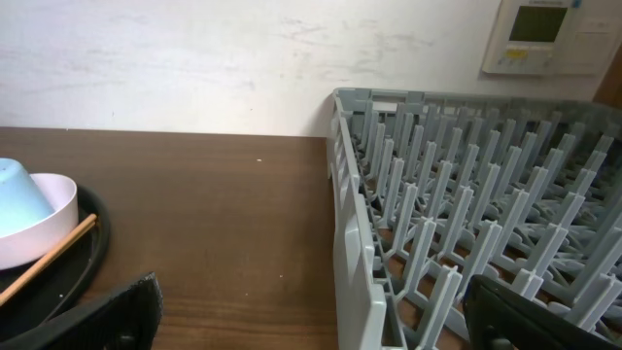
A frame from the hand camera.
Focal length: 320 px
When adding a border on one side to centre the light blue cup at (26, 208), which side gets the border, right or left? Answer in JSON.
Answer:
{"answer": "left"}
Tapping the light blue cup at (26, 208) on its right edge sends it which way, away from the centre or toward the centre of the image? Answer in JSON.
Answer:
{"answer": "away from the centre"}
